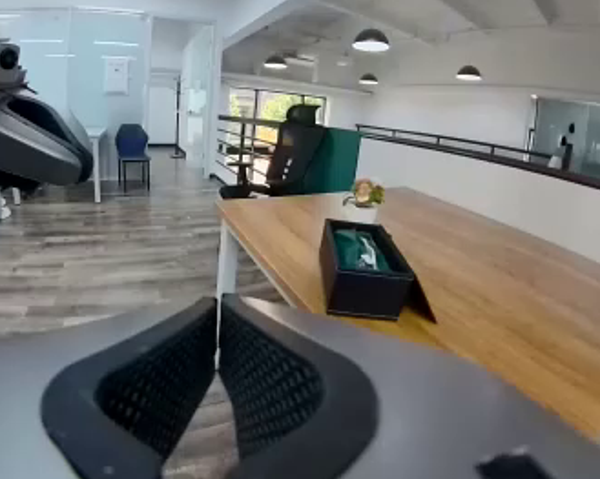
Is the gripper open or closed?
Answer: Slightly open, nearly closed at the tips
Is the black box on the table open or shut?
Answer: Open
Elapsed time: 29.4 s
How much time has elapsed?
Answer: 29.4 s
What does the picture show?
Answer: A gripper faces a wooden table with an open black box holding a green item and a small potted plant, in a bright office with chairs and hanging lamps.
Estimate how far from the lens the spot at (x=236, y=35) is. Measure in metres.
Answer: It's roughly 3.02 m from the lens.
